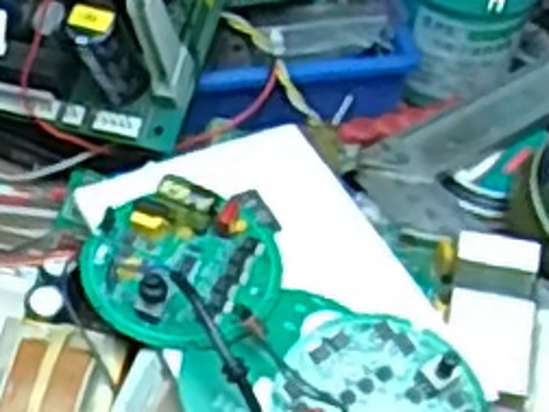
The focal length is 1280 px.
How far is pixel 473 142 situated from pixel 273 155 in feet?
0.333

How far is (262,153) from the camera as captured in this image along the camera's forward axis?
50.7cm

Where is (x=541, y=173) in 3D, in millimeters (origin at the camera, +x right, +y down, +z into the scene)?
(105, -13, 533)

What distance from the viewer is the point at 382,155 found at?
552mm

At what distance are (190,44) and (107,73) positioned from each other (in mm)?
39

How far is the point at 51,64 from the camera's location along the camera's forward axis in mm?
521

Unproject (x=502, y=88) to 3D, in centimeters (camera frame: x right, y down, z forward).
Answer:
(10.0, -5.2, 59.5)

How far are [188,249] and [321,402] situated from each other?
0.254 feet

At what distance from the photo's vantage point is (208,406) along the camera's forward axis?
0.434m

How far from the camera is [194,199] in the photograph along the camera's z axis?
466 millimetres

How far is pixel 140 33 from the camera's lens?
0.480 meters

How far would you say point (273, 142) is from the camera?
1.677ft

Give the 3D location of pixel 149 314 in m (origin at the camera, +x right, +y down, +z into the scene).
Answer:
(-0.043, 0.038, 0.445)

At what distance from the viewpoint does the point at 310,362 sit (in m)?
0.441

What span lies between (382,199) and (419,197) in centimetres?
1.5

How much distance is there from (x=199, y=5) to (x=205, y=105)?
49 mm

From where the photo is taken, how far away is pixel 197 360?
0.440m

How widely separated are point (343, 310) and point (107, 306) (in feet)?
0.270
